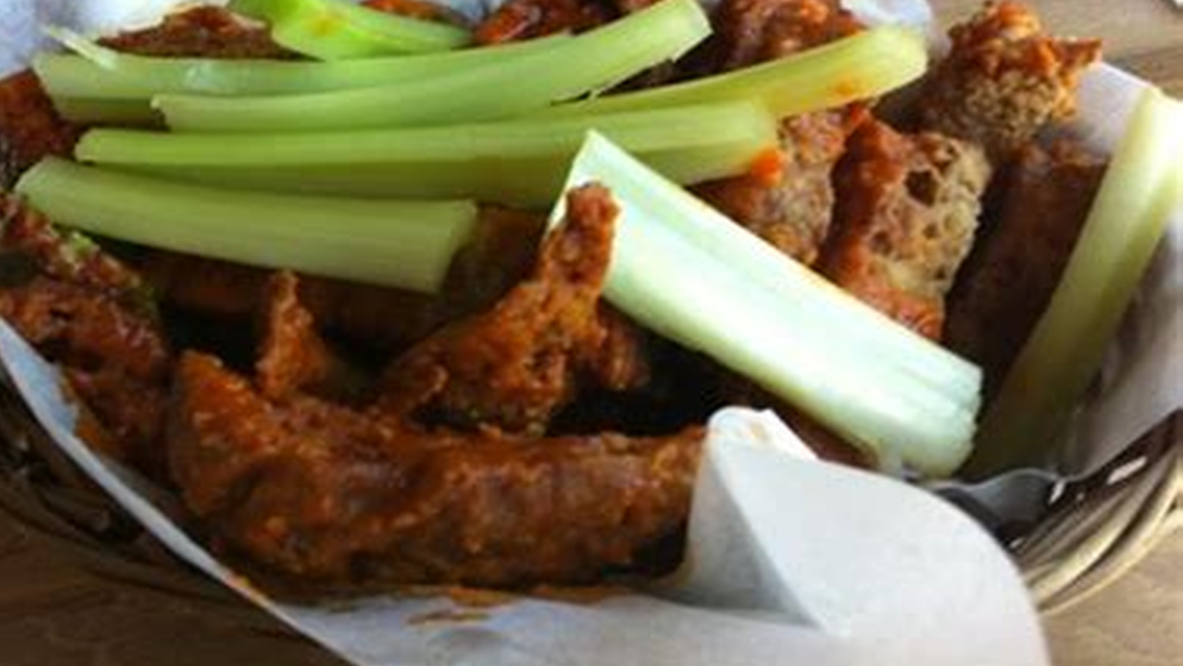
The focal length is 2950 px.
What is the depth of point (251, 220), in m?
0.56
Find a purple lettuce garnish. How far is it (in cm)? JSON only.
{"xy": [4, 245], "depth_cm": 56.2}
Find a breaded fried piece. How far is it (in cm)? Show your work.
Pixel: (414, 492)
Endpoints: (170, 467), (683, 517)
Apparent size = √((683 − 170)² + (517 − 467)²) = 515 px
True size ≈ 8.7 cm
Distance = focal length × true size ÷ apparent size = 2950 × 8.7 ÷ 515 = 49.8 cm
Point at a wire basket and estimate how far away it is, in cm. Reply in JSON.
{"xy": [126, 551], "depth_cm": 51.6}
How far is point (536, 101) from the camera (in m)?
0.58
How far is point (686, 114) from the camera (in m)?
0.56
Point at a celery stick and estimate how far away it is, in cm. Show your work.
Pixel: (445, 154)
Endpoints: (76, 154), (771, 142)
Apparent size = √((771 − 76)² + (154 − 142)²) = 695 px
True size ≈ 13.3 cm
Distance = focal length × true size ÷ apparent size = 2950 × 13.3 ÷ 695 = 56.5 cm
